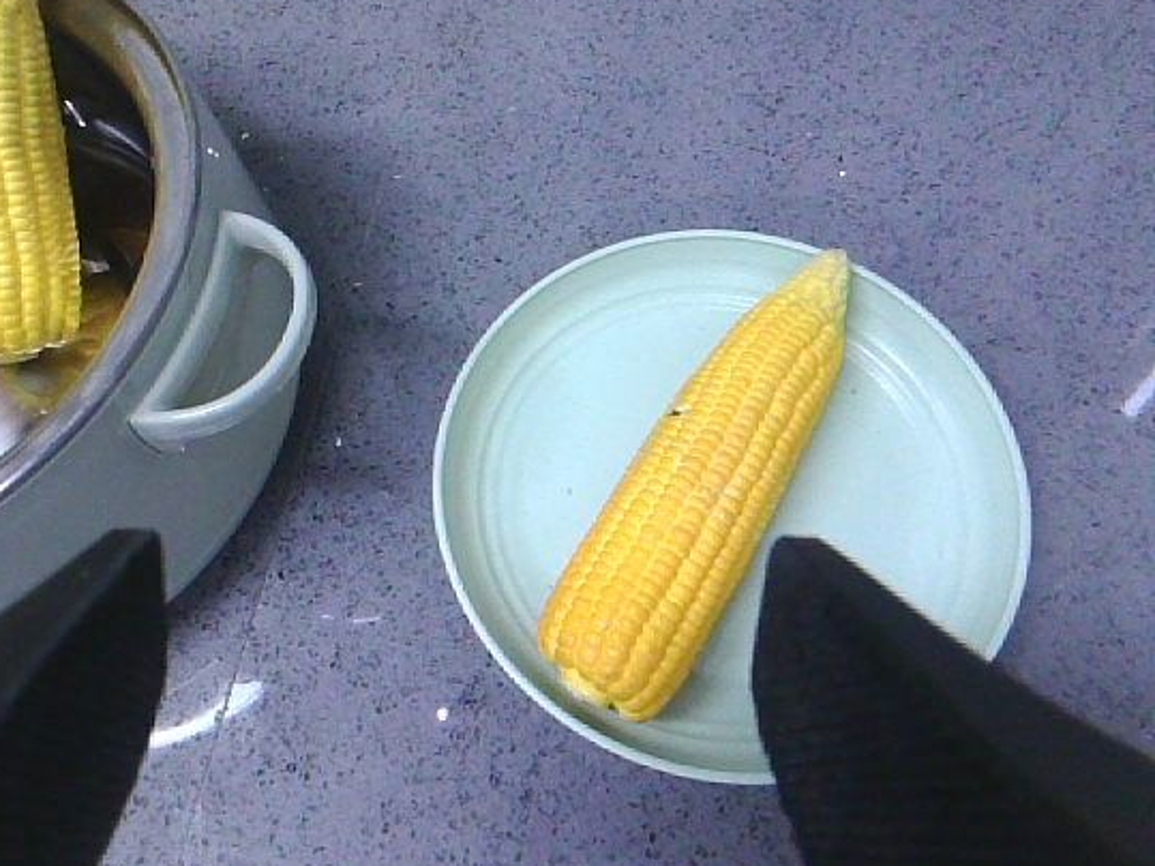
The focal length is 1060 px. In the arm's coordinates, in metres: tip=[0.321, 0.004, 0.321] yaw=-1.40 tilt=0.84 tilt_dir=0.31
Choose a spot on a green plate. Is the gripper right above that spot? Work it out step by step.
Green plate: at (909, 481)
Where the gripper would land: (570, 783)
Offset right in the image ~ 0.120 m
Offset up in the image ~ 0.097 m
Image right, in the arm's axes = (cos(yaw), sin(yaw)) = (cos(-1.40), sin(-1.40)) = (0.170, -0.985)
Image up, in the arm's axes = (-sin(yaw), cos(yaw)) = (0.985, 0.170)
Move = offset right * image right + offset up * image up = 0.120 * (0.170, -0.985) + 0.097 * (0.985, 0.170) = (0.116, -0.102) m
New position = tip + move = (0.321, 0.004) + (0.116, -0.102) = (0.437, -0.098) m
Length of the move = sqrt(0.116**2 + (-0.102)**2) = 0.154 m
Lined up (within 0.02 m)? 0.154 >= 0.02, so no
